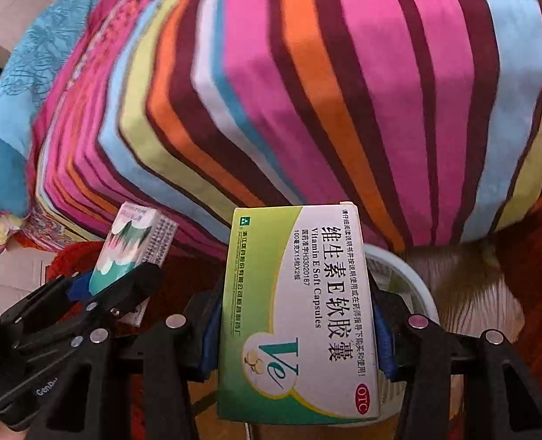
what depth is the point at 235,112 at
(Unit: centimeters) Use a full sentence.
Seen from the camera, the point at 235,112 lies at a depth of 13.8 cm.
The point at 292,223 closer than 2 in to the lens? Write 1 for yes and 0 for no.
0
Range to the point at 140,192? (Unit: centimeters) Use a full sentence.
The distance between the lens and the point at 140,192 is 23.2 cm.
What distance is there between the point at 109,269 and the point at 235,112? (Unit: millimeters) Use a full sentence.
The actual distance between the point at 109,269 and the point at 235,112 is close to 124 mm.
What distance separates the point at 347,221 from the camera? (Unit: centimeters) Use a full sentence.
The point at 347,221 is at a depth of 11.0 cm.
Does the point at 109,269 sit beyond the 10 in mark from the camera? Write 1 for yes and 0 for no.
0
